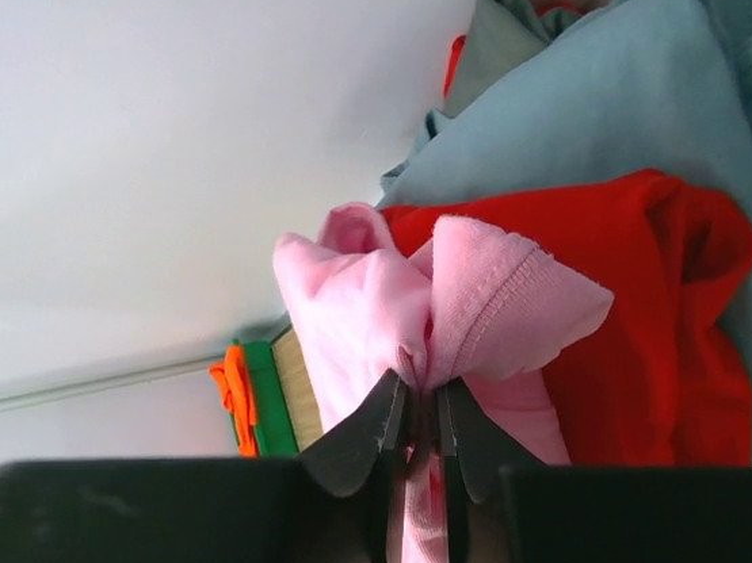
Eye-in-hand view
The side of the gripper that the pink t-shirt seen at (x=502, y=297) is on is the right.
